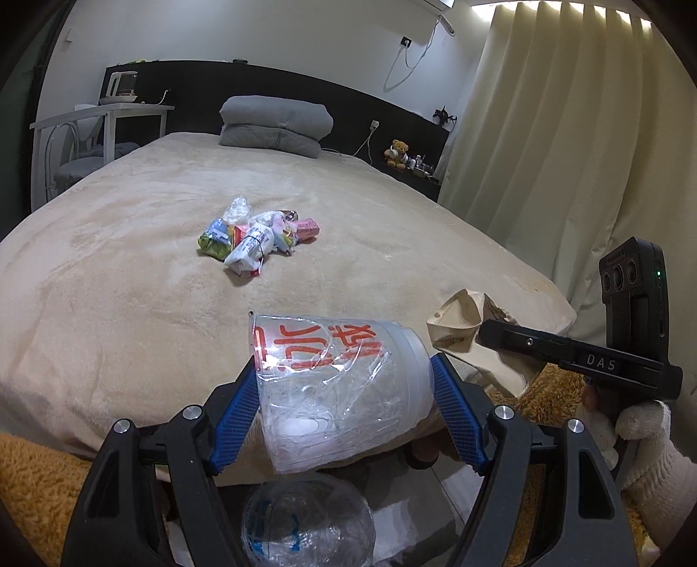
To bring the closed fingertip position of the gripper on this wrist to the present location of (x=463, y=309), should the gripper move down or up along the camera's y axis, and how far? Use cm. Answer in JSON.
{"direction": "up", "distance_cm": 2.2}

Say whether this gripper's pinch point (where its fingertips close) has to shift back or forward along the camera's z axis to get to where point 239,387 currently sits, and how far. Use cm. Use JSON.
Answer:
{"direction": "back", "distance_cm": 4.8}

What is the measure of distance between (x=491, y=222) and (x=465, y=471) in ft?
5.332

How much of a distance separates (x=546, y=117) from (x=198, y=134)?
2.244m

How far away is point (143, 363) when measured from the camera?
0.585 ft

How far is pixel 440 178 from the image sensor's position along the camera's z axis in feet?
7.212

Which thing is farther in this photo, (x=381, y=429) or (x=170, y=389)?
(x=170, y=389)

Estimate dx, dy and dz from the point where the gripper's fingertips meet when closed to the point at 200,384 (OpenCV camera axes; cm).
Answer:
(-12.8, 4.5, 6.4)

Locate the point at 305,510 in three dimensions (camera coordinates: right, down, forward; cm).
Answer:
(-9.7, 47.6, 43.9)

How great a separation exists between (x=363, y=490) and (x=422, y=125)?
8.533 ft

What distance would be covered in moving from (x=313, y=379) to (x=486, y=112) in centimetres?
232.5

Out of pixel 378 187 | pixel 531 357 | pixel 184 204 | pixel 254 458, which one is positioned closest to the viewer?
pixel 531 357

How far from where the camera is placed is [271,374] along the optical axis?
79 millimetres

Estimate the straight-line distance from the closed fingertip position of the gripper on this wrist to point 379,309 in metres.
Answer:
0.217

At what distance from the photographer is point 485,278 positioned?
542mm

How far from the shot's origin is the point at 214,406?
7.3cm

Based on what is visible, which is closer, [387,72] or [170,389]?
[170,389]

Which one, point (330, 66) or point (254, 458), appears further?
point (330, 66)

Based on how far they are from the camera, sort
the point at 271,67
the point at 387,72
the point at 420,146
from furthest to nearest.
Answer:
the point at 420,146 > the point at 387,72 > the point at 271,67

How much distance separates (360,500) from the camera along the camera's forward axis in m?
0.394

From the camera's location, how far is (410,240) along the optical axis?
0.582m

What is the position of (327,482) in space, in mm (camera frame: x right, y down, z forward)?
(-45, 374, 432)

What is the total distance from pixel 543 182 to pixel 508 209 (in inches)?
13.62

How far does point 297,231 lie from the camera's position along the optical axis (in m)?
0.398

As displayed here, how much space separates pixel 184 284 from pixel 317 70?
6.888 ft

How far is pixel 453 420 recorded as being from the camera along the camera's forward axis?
0.082 meters

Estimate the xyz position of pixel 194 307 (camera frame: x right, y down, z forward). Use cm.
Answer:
(-15.9, 1.6, 24.1)
